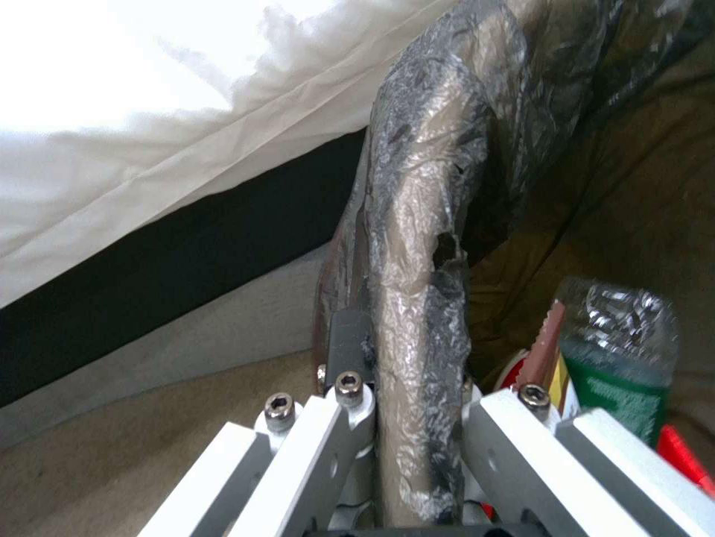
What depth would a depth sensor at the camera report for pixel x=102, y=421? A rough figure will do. Roughly 26 inches
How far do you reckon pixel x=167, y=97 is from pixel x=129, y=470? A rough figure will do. Roughly 20 inches
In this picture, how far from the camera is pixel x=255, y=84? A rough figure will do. Roughly 14 inches
